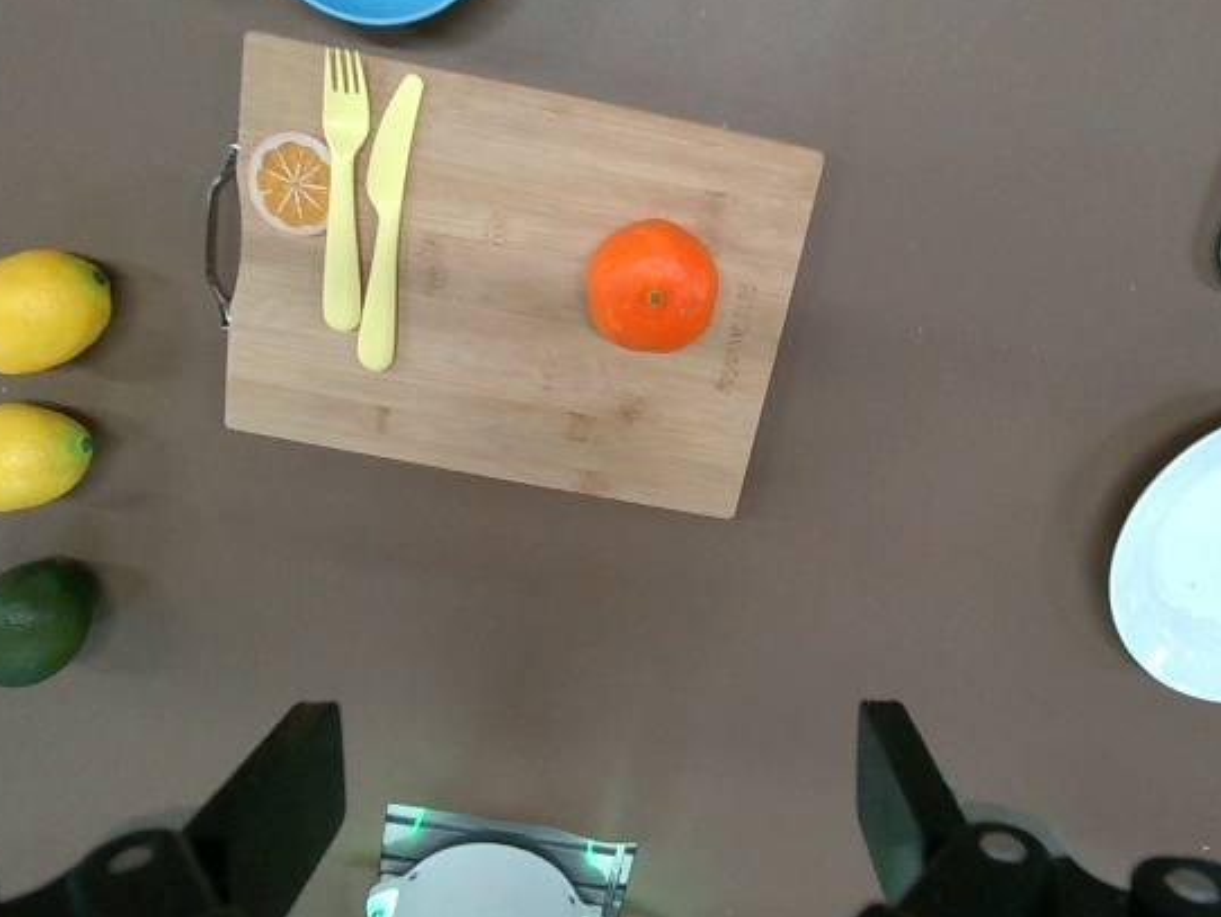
In this image, is the orange at (654, 280) narrower than 4 centimeters? Yes or no?
No.

Which is nearer to the camera, would you say: the cutting board at (503, 386) or the orange at (654, 280)?
The orange.

